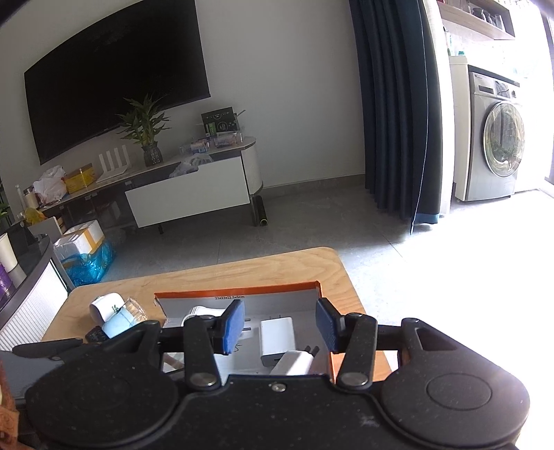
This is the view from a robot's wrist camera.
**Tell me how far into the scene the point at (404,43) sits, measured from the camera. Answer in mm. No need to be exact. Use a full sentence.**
The range from the camera to the point at (404,43) is 764 millimeters.

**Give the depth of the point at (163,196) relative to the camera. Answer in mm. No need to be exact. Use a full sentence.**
Relative to the camera, the point at (163,196) sits at a depth of 1146 millimeters.

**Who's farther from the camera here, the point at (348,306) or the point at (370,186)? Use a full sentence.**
Comparing the point at (348,306) with the point at (370,186), the object at greater depth is the point at (370,186).

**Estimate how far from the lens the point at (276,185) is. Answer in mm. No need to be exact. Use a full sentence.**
The depth at the point at (276,185) is 1662 millimeters.

